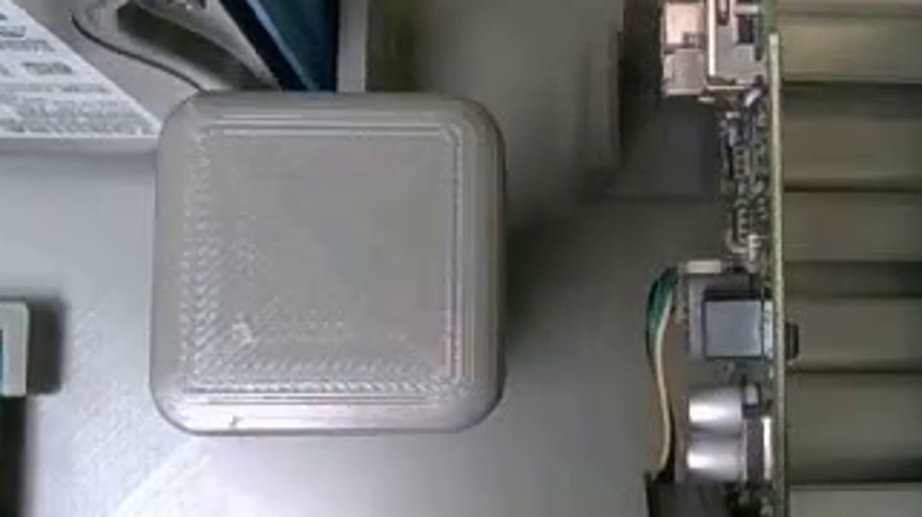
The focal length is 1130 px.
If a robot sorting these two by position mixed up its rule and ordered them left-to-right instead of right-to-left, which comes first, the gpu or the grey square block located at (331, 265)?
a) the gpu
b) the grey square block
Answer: b
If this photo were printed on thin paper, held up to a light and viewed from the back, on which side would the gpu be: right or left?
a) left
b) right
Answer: a
